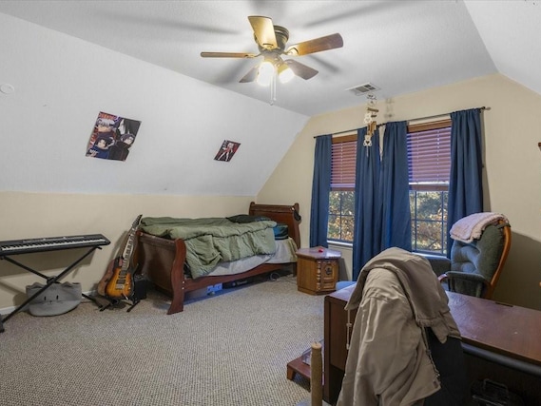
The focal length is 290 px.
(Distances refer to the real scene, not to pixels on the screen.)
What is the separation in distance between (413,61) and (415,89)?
81 centimetres

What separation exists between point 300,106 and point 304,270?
2.21 m

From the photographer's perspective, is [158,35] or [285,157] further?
[285,157]

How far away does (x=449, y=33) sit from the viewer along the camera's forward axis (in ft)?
7.20

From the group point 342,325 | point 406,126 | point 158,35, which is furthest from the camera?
point 406,126

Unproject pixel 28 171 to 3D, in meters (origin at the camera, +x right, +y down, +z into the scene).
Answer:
(-2.49, -0.32, 2.96)

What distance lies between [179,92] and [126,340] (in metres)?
2.50

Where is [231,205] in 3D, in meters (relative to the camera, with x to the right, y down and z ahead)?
(-0.68, 0.05, 5.07)

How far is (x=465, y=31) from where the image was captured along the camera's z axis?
216 centimetres

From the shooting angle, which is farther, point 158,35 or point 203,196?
point 203,196

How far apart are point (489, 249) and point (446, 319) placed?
163 centimetres

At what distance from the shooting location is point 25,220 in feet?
10.0

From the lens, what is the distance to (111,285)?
10.5ft

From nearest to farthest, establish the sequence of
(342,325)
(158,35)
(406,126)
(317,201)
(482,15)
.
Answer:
(342,325) < (482,15) < (158,35) < (406,126) < (317,201)

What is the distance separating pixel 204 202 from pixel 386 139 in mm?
2840

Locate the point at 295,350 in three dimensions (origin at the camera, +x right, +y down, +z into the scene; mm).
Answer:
(195, 1178, 2332)

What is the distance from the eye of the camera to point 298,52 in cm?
210

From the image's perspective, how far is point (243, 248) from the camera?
3631mm

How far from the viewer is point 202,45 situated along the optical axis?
7.84 feet

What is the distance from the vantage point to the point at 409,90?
3.39 m

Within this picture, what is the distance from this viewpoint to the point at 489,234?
2.29 m

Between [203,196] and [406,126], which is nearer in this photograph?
[406,126]

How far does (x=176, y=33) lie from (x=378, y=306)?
2345 mm
